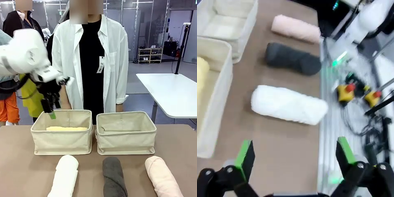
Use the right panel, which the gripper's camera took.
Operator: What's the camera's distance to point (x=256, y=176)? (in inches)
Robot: 14.0 in.
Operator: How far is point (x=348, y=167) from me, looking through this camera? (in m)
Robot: 0.100 m.
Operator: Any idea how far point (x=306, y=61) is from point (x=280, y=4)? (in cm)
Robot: 47.3 cm.
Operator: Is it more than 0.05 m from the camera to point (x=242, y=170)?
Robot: Yes.
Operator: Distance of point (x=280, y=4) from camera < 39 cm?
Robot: No.
